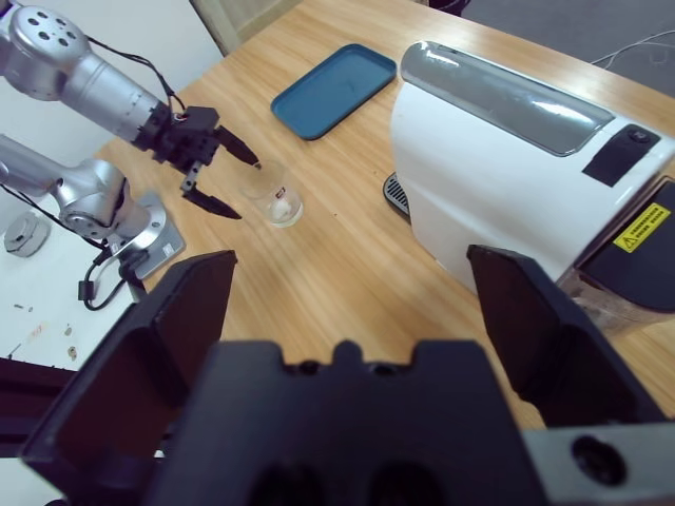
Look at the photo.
Point (x=538, y=386) sits 8.2 centimeters from the camera.
The Euclidean distance from point (x=116, y=431) to point (x=538, y=386) measures 9.9 centimeters.
When point (x=528, y=248) and point (x=355, y=188) are compared by camera distance, the farther is point (x=355, y=188).
The camera's distance to point (x=342, y=240) is greater than its distance to point (x=116, y=431) by 41.1 centimeters.
